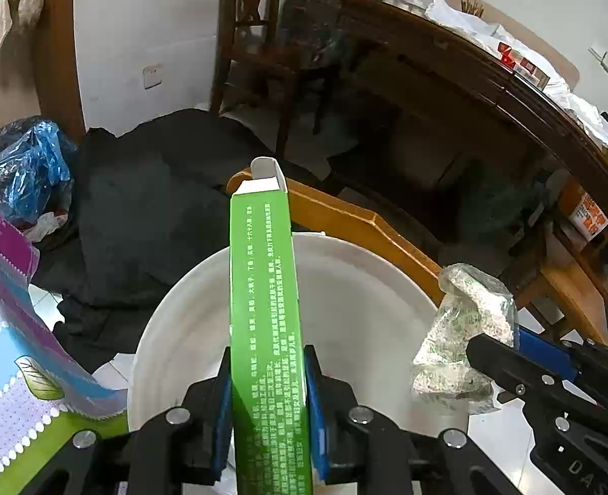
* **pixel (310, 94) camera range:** 146.2 cm
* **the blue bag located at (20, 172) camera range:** 53.4 cm
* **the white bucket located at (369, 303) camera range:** 28.4 cm
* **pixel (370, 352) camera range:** 30.7 cm
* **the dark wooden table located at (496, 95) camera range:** 38.8 cm
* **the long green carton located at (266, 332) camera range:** 10.0 cm
